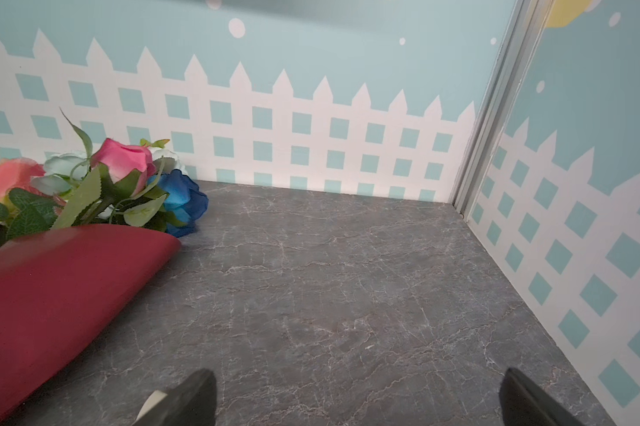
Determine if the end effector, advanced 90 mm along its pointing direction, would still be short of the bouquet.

Yes

